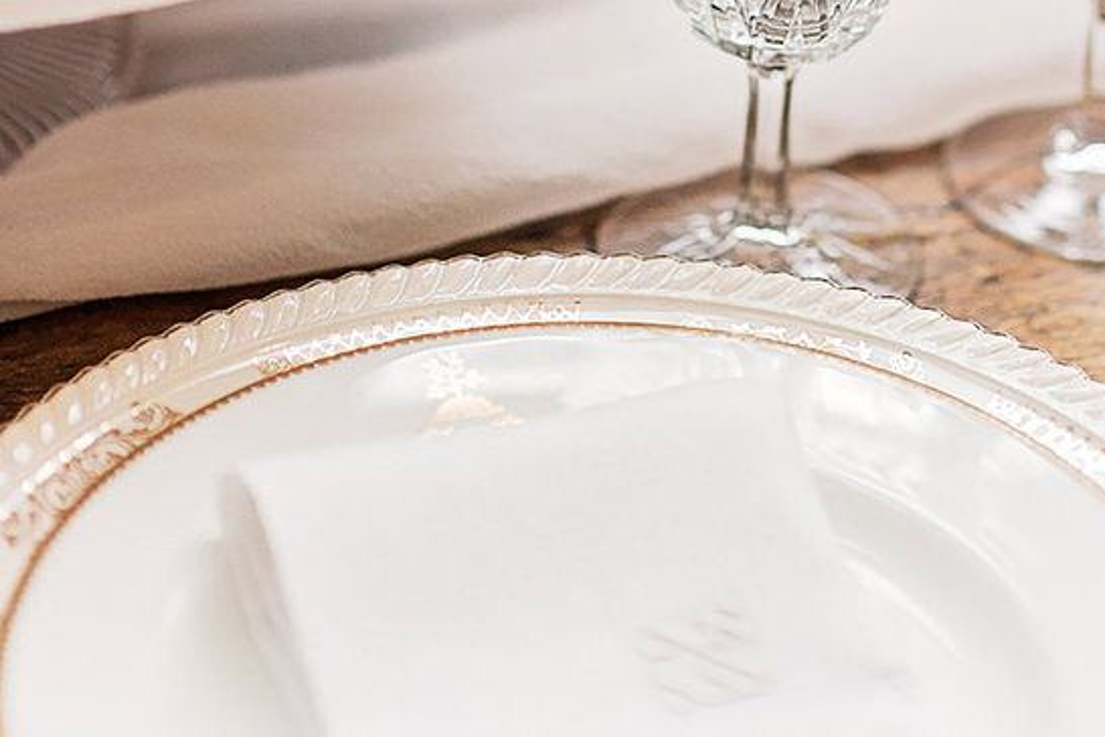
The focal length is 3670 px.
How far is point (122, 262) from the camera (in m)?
0.73
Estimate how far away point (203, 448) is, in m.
0.63
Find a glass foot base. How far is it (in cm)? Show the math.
Pixel: (790, 246)
Edge pixels: (604, 221), (915, 246)
Span in pixels = sqrt((915 - 604)**2 + (246 - 221)**2) = 312 px
Actual span ~ 6.5 cm
Distance from the camera = focal length * actual span / span in pixels = 3670 * 6.5 / 312 = 76.5 cm
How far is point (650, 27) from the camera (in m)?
0.82
